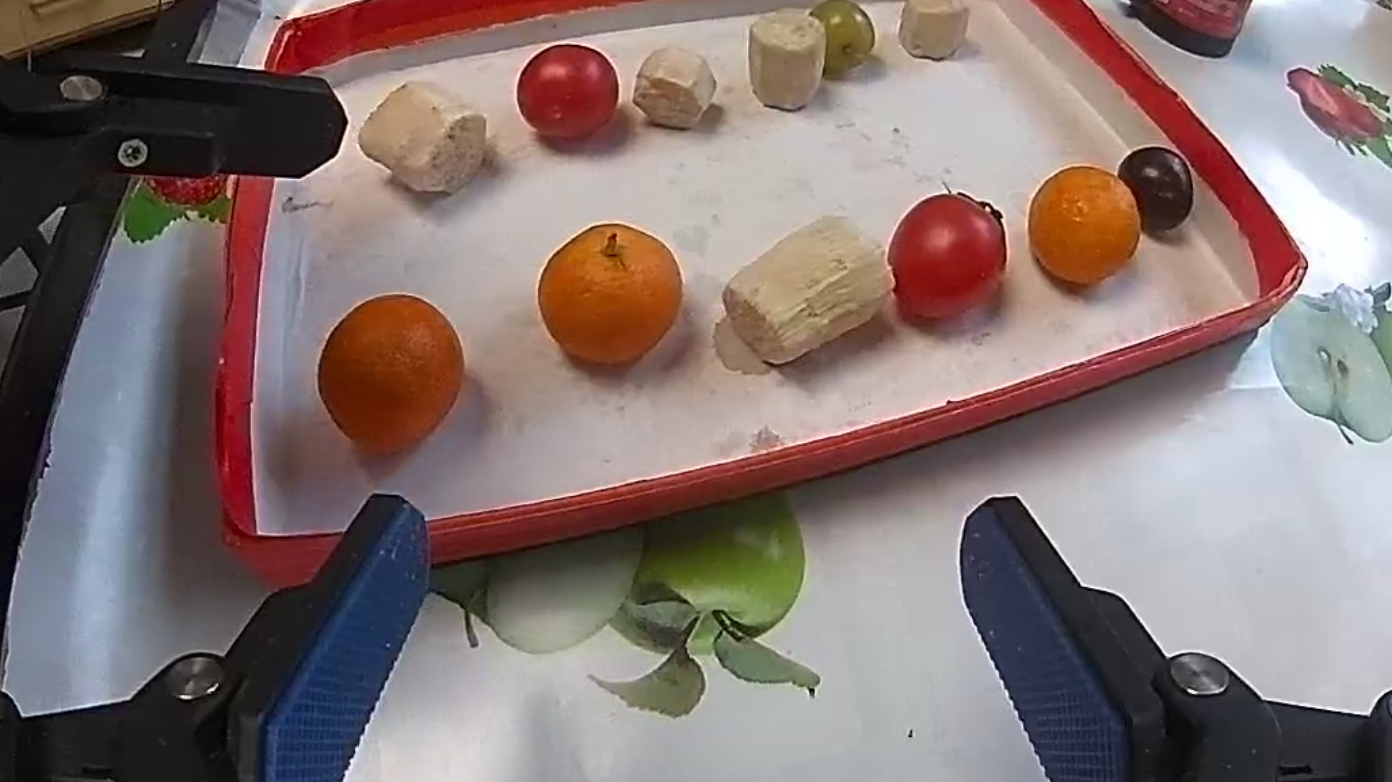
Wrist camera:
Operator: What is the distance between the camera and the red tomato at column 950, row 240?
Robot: approximately 21.0 cm
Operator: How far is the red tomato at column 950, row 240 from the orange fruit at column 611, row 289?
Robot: approximately 8.9 cm
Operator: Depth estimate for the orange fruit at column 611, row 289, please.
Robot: approximately 19.5 cm
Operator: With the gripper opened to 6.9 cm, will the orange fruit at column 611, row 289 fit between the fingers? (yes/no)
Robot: yes
